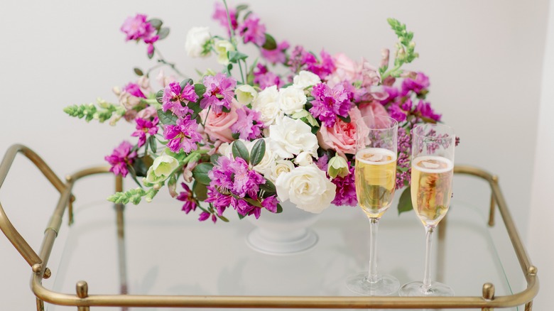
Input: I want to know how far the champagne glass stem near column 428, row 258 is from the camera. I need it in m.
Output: 1.31 m
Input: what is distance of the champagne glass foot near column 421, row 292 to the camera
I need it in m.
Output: 1.33 m
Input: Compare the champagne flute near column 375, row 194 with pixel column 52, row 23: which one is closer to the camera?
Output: the champagne flute near column 375, row 194
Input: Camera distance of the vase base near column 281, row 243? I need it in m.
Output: 1.45 m
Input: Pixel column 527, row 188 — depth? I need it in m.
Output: 1.66 m
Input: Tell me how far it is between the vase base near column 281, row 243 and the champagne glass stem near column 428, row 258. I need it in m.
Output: 0.23 m
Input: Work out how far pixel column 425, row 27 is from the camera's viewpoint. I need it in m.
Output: 1.60 m
